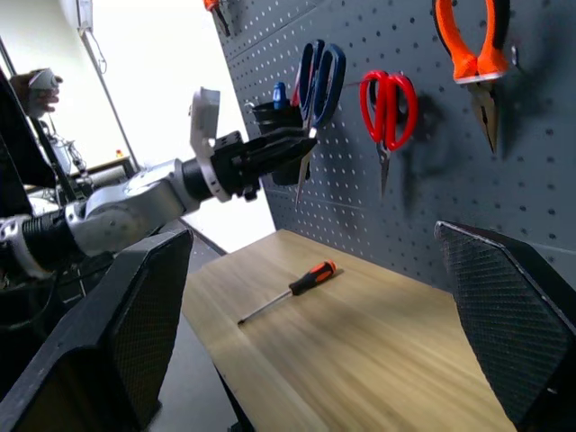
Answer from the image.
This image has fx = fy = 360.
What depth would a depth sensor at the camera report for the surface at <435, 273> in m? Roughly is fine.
0.47m

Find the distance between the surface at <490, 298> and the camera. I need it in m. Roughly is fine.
0.08m

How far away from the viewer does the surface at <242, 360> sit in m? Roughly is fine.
0.46m

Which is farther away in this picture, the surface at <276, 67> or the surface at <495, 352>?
the surface at <276, 67>

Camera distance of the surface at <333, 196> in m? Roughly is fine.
0.61m

